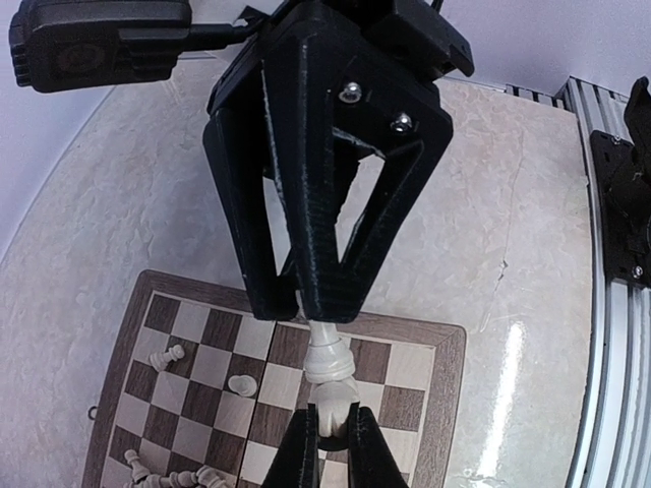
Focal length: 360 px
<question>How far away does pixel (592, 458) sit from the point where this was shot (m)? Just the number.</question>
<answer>0.206</answer>
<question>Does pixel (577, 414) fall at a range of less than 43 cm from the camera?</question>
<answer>yes</answer>
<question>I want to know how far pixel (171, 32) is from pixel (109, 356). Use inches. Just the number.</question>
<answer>12.6</answer>
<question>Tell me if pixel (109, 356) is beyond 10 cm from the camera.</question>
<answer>yes</answer>
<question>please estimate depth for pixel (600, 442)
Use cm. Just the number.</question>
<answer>21.0</answer>
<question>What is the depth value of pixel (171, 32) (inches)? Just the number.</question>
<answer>3.2</answer>
